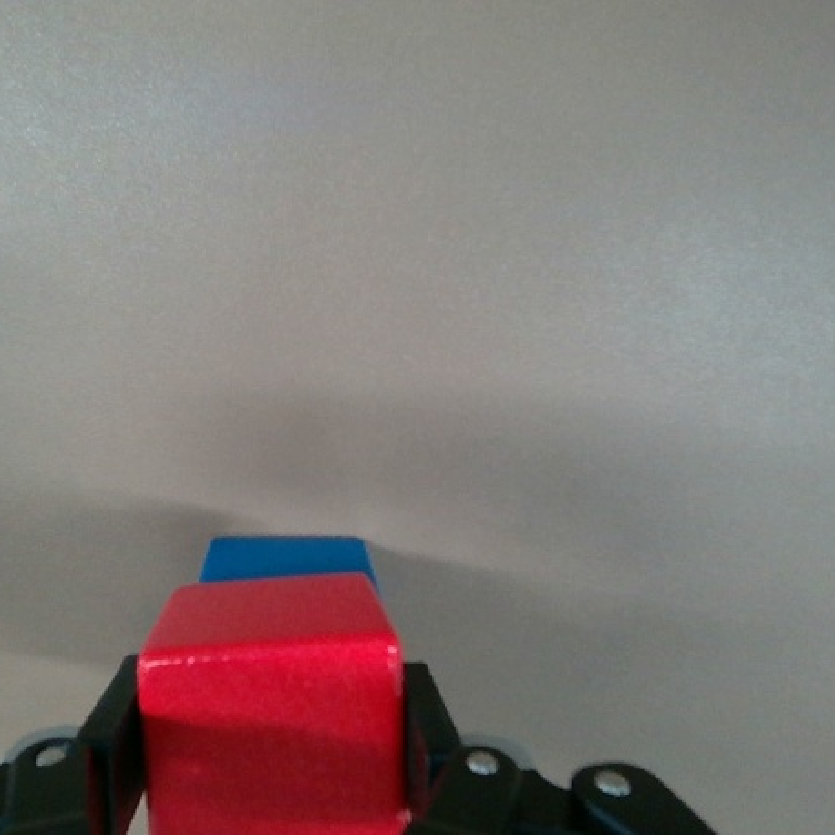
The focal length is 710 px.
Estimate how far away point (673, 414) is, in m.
0.23
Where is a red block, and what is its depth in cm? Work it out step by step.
Pixel: (272, 679)
Edge pixels: (145, 730), (402, 723)
Size in pixels = √((402 − 145)² + (730 − 723)²) = 257 px
True size ≈ 4.8 cm
Distance from the camera = focal length × true size ÷ size in pixels = 710 × 4.8 ÷ 257 = 13.3 cm
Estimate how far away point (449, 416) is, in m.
0.22
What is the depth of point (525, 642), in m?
0.24
